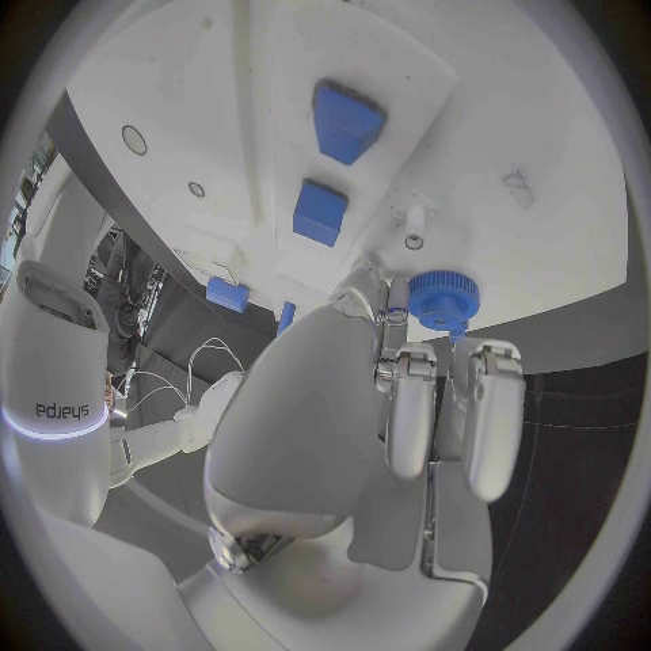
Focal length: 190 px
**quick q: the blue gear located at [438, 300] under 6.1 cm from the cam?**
No.

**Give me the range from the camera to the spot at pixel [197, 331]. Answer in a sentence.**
The camera's distance to the spot at pixel [197, 331] comes out to 104.6 cm.

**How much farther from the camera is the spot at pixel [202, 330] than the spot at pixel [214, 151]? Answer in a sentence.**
Relative to the spot at pixel [214, 151], the spot at pixel [202, 330] is further back by 98.7 cm.

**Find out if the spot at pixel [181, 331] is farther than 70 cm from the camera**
Yes.

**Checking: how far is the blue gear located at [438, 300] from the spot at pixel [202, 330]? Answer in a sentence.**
As the crow flies, the blue gear located at [438, 300] to the spot at pixel [202, 330] is 130.4 cm.

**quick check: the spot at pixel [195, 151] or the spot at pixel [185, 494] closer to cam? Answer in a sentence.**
The spot at pixel [195, 151] and the spot at pixel [185, 494] differ in depth, and the closer of them is the spot at pixel [195, 151].

